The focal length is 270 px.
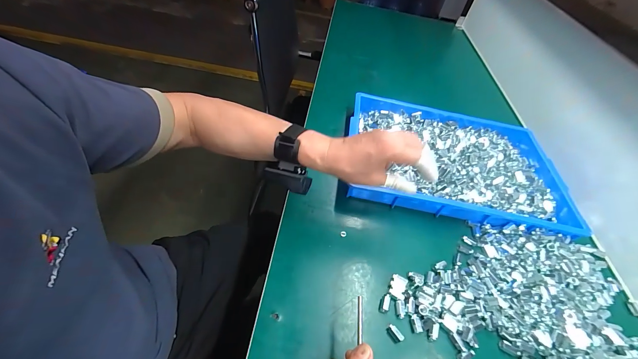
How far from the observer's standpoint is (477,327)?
36.1cm

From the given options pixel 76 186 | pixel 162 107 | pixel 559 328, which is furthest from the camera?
pixel 559 328

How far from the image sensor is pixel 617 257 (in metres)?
0.461

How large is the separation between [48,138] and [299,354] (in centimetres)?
32.8

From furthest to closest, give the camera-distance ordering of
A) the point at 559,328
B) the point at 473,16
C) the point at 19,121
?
the point at 473,16, the point at 559,328, the point at 19,121

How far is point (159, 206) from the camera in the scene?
1.312 metres

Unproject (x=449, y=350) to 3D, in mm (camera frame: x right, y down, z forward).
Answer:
(166, 218, 343)

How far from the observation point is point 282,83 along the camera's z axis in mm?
2138

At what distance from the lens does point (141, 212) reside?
1306 millimetres

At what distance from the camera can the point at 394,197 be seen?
18.07 inches

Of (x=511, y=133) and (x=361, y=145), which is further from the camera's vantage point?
(x=511, y=133)

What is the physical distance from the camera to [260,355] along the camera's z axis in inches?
12.33

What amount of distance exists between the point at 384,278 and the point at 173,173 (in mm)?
1232

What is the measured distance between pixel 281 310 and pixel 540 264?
1.361 ft

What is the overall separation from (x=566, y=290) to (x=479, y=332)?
0.549 feet

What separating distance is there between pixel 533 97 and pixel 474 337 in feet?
2.371

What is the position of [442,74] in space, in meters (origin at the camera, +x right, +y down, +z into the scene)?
(0.440, -0.375, 0.957)

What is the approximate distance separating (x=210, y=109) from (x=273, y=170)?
0.407ft

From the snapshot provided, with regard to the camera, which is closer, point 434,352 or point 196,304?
point 434,352

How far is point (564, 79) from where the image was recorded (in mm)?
657

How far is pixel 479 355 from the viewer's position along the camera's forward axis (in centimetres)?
34.5

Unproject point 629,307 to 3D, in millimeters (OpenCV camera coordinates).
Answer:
(486, 201, 420)
